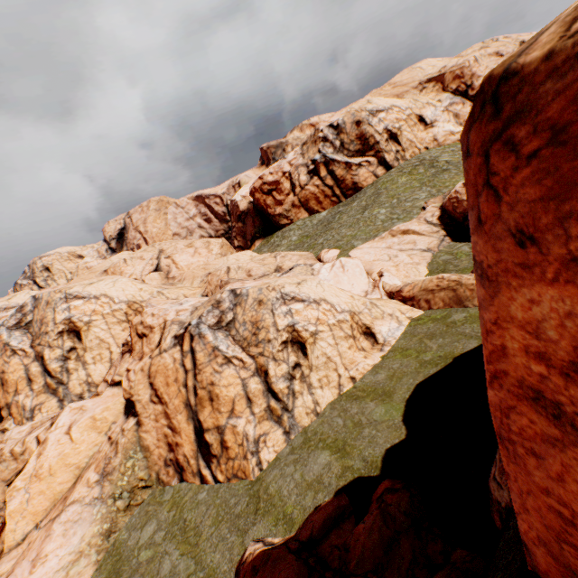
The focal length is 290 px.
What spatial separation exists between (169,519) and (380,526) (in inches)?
421

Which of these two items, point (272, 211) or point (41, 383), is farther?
point (272, 211)

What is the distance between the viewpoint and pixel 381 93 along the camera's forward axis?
66.5m

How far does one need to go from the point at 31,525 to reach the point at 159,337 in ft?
36.4

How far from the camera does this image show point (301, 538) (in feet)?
29.2

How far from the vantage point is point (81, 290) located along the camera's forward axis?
101ft

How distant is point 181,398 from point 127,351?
9.43 meters

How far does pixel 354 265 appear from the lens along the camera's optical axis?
22250 millimetres

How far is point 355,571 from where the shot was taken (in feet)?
23.2

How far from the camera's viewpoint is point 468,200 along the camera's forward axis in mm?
2141

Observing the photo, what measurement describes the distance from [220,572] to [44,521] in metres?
11.8

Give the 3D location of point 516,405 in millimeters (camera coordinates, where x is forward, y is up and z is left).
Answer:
(2242, -900, -1762)

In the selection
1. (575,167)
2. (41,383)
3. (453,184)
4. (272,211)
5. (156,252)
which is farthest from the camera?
(272,211)

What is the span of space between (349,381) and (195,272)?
1297 inches

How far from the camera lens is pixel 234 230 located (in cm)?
6738

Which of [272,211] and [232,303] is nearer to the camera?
[232,303]

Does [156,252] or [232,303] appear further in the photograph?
[156,252]

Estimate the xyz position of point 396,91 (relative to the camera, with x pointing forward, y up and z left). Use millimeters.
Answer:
(63875, 43615, -23853)

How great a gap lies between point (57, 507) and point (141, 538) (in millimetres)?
5743

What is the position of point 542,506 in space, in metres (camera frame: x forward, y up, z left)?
(2.40, -1.80, -2.10)

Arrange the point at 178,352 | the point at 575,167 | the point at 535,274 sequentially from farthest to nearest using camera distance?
the point at 178,352, the point at 535,274, the point at 575,167

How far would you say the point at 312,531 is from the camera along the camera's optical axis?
893 centimetres

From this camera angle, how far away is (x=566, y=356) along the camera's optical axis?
1.66m
